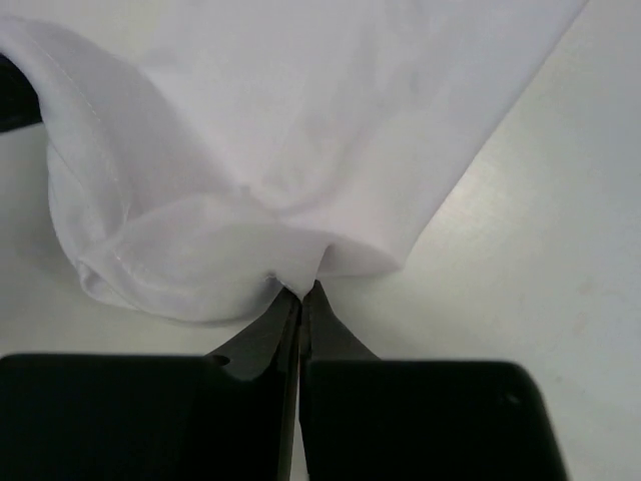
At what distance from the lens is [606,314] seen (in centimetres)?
21.0

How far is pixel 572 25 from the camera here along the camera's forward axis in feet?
0.682

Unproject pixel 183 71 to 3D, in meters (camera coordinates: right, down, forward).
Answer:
(-0.084, -0.107, 0.238)

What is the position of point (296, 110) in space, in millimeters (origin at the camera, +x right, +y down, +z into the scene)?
(-14, -79, 229)

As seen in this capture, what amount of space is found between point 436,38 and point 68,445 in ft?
0.802

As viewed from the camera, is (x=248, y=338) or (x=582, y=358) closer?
(x=248, y=338)

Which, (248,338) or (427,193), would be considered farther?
(427,193)

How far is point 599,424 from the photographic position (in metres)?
0.212

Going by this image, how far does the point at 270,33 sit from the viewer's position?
0.756 feet

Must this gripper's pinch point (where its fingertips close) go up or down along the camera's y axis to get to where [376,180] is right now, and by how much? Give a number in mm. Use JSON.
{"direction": "up", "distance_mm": 54}

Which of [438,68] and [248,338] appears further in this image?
[438,68]

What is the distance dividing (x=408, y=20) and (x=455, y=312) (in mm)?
167

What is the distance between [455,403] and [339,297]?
198 mm

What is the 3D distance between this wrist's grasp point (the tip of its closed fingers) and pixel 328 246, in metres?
0.075

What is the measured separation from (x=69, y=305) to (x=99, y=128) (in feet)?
0.483

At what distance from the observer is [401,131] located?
222 mm

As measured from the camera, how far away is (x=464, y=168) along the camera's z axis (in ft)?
0.714

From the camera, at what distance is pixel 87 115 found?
0.157 meters

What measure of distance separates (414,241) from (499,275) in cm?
5.0

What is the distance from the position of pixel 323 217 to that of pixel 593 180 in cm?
14.8

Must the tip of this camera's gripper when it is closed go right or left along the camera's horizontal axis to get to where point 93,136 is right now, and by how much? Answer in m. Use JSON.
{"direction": "left", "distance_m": 0.087}

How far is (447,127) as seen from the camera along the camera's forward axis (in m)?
0.218

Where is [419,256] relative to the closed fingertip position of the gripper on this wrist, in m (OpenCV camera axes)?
(0.062, -0.011, 0.073)

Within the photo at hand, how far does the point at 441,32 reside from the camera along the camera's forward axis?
21.7cm

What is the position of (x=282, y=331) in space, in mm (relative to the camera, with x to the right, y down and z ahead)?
(-9, 20, 95)
